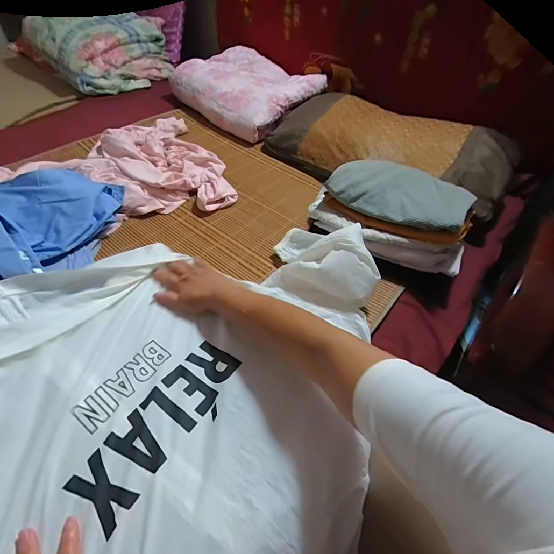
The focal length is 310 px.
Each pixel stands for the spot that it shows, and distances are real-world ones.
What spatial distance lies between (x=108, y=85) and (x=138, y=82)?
0.390 ft

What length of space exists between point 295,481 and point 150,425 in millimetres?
197

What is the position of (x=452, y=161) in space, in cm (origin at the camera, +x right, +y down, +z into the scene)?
(43.4, -28.7, 76.0)

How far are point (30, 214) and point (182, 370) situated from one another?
452mm

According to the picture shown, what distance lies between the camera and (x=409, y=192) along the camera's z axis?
1.959 feet

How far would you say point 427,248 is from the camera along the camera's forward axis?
546 mm

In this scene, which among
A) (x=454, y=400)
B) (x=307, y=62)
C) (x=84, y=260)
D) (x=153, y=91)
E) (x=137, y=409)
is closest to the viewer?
(x=454, y=400)

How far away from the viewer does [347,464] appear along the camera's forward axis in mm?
381

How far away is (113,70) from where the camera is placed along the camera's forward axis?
3.699 feet

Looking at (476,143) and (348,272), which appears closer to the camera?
(348,272)

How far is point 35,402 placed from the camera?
415 mm

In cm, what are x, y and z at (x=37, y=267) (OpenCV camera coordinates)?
(-42.4, -1.7, 54.2)

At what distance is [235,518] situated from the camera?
0.337 m

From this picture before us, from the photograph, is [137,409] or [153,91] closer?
[137,409]

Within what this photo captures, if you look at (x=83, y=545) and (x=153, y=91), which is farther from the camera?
(x=153, y=91)

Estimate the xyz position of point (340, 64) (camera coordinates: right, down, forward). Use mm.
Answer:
(212, -712, 1030)

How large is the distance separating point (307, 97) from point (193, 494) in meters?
1.111

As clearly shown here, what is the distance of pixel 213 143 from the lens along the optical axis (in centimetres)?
100.7

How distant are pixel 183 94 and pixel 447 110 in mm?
907

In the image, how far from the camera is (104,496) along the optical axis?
0.353 metres

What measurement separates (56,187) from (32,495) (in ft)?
1.756

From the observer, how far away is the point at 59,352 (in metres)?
0.460

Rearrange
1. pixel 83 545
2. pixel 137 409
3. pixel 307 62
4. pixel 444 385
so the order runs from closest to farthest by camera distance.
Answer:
pixel 444 385, pixel 83 545, pixel 137 409, pixel 307 62
